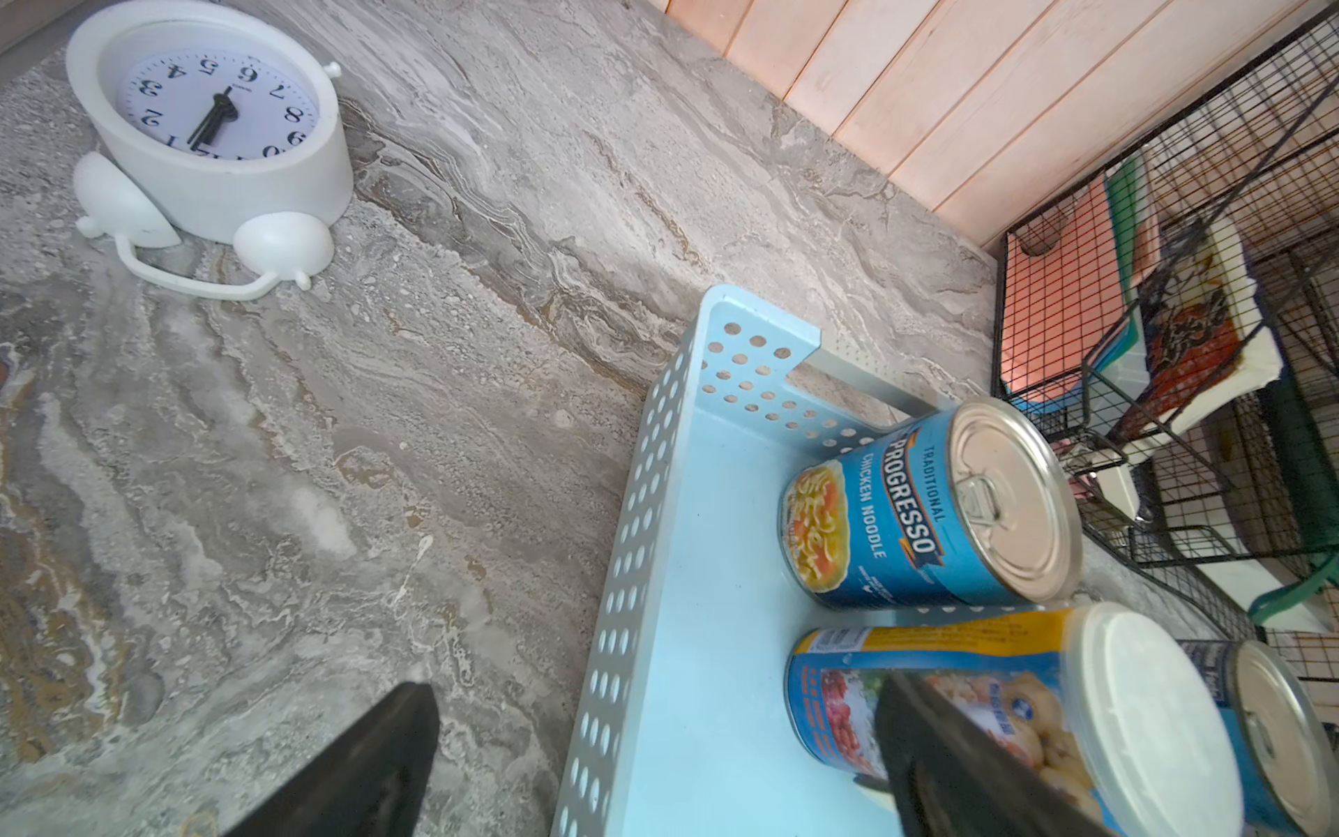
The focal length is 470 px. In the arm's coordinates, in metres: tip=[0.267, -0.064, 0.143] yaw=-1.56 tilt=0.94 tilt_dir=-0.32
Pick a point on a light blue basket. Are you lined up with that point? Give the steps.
Light blue basket: at (685, 754)
Going straight down, the gripper lands at: (537, 663)
Gap right in the picture ≈ 0.071 m
Gap up in the picture ≈ -0.037 m
Picture right, in the arm's axes = (cos(yaw), sin(yaw)) = (cos(-1.56), sin(-1.56)) = (0.011, -1.000)
Picture up, in the arm's axes = (-sin(yaw), cos(yaw)) = (1.000, 0.011)
Move = gap right × picture right + gap up × picture up = 0.071 × (0.011, -1.000) + (-0.037) × (1.000, 0.011) = (-0.036, -0.071) m
Goal = tip + move = (0.267, -0.064) + (-0.036, -0.071) = (0.231, -0.135) m
Distance to move = √((-0.036)² + (-0.071)²) = 0.080 m
Lined up (within 0.02 m)? 0.080 ≥ 0.02, so no
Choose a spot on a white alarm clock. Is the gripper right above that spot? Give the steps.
White alarm clock: at (211, 106)
Going straight down, the gripper lands at: (537, 663)
Gap right in the picture ≈ -0.162 m
Gap up in the picture ≈ 0.206 m
Picture right, in the arm's axes = (cos(yaw), sin(yaw)) = (cos(-1.56), sin(-1.56)) = (0.011, -1.000)
Picture up, in the arm's axes = (-sin(yaw), cos(yaw)) = (1.000, 0.011)
Move = gap right × picture right + gap up × picture up = -0.162 × (0.011, -1.000) + 0.206 × (1.000, 0.011) = (0.204, 0.164) m
Goal = tip + move = (0.267, -0.064) + (0.204, 0.164) = (0.471, 0.100) m
Distance to move = √(0.204² + 0.164²) = 0.262 m
Lined up (within 0.02 m)? 0.262 ≥ 0.02, so no
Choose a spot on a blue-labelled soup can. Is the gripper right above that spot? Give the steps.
Blue-labelled soup can: at (936, 515)
Going straight down, the gripper lands at: (537, 663)
Gap right in the picture ≈ 0.137 m
Gap up in the picture ≈ 0.052 m
Picture right, in the arm's axes = (cos(yaw), sin(yaw)) = (cos(-1.56), sin(-1.56)) = (0.011, -1.000)
Picture up, in the arm's axes = (-sin(yaw), cos(yaw)) = (1.000, 0.011)
Move = gap right × picture right + gap up × picture up = 0.137 × (0.011, -1.000) + 0.052 × (1.000, 0.011) = (0.054, -0.136) m
Goal = tip + move = (0.267, -0.064) + (0.054, -0.136) = (0.321, -0.200) m
Distance to move = √(0.054² + (-0.136)²) = 0.146 m
Lined up (within 0.02 m)? 0.146 ≥ 0.02, so no
